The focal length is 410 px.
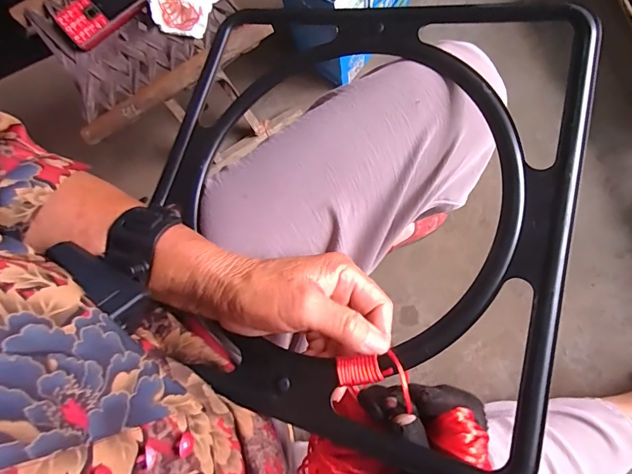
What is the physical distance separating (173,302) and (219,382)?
0.066 metres

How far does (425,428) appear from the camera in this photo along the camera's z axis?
0.265 metres

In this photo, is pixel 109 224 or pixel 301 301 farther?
pixel 109 224

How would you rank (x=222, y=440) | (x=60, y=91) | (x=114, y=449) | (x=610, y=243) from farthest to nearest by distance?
(x=60, y=91) → (x=610, y=243) → (x=222, y=440) → (x=114, y=449)

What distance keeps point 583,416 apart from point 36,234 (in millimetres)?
652

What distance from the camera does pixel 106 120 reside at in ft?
1.756

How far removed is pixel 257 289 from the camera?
0.878 feet

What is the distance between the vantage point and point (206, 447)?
0.843ft

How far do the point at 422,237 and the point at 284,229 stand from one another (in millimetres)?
496

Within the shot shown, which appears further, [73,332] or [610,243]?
[610,243]

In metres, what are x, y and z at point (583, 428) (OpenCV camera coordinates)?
(0.355, 0.251, 0.538)

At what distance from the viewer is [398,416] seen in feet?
0.865

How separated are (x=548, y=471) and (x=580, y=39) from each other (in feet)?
1.598

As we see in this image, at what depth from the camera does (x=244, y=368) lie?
0.308 meters

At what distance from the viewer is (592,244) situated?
2.376ft

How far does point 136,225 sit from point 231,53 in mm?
334

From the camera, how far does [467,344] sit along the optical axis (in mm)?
742

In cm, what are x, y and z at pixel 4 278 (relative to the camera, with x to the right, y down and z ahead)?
(-15.2, 1.9, 21.9)

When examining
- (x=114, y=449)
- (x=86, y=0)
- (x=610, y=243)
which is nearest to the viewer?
(x=114, y=449)

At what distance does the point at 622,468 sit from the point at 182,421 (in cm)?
58.4

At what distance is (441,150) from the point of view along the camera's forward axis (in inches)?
11.93

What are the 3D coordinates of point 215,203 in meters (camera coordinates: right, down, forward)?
(-0.079, -0.028, 0.337)

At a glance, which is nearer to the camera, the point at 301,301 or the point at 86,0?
the point at 301,301
